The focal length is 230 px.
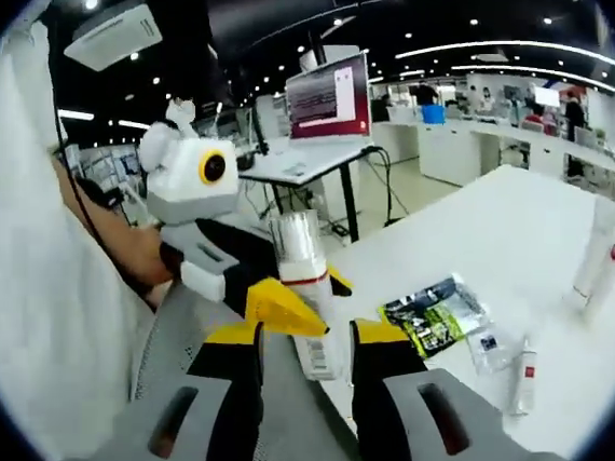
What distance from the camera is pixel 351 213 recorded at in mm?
815

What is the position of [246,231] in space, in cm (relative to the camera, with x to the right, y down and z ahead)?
(-5.2, 0.1, 18.9)

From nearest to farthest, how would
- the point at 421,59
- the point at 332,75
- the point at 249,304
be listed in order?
the point at 249,304
the point at 332,75
the point at 421,59

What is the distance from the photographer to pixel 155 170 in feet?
0.50

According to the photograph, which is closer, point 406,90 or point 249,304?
point 249,304

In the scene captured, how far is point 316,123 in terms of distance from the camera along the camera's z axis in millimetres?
629

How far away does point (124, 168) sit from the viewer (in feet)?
12.72

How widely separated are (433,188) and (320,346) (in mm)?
2891

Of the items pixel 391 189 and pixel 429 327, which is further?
pixel 391 189

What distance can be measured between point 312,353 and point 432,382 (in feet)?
0.32

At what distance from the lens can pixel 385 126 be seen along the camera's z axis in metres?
3.29

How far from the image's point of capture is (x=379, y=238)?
1.613 ft

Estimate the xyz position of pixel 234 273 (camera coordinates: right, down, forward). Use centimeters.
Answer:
(-4.4, 2.7, 13.3)

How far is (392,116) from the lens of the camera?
3035 millimetres

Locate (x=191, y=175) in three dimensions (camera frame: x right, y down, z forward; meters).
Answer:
(-0.086, -0.040, 0.151)

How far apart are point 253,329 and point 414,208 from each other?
2.35m

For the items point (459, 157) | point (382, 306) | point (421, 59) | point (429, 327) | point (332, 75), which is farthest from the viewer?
point (421, 59)

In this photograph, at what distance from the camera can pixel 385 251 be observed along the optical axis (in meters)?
0.45

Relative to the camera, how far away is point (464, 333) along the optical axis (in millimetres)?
234

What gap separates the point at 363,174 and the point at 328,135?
9.944 feet

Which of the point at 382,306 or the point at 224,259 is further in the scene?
the point at 382,306

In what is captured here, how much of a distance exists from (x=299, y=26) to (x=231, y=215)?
56.3 centimetres

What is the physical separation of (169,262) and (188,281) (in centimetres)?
3.0
